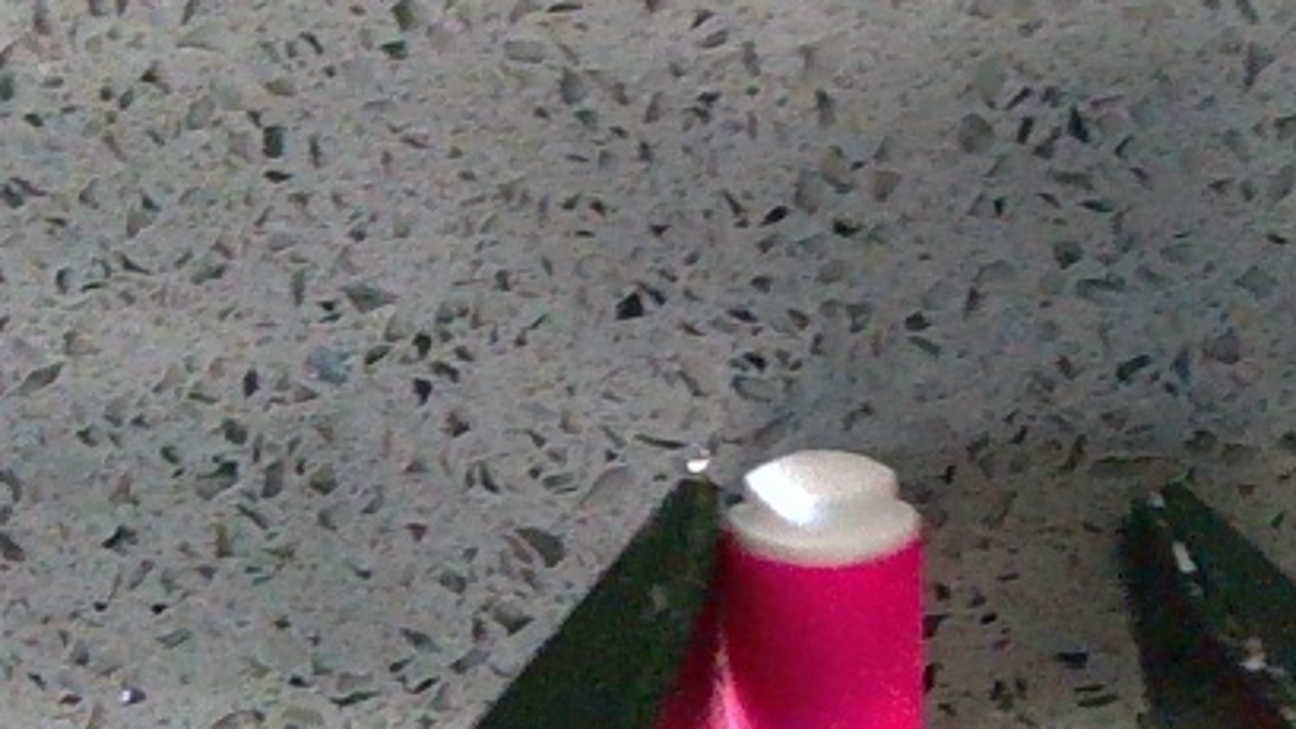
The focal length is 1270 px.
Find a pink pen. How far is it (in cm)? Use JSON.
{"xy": [822, 619], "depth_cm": 8.9}
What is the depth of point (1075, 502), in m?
0.103
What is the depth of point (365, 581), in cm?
10.9
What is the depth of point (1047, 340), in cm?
10.2
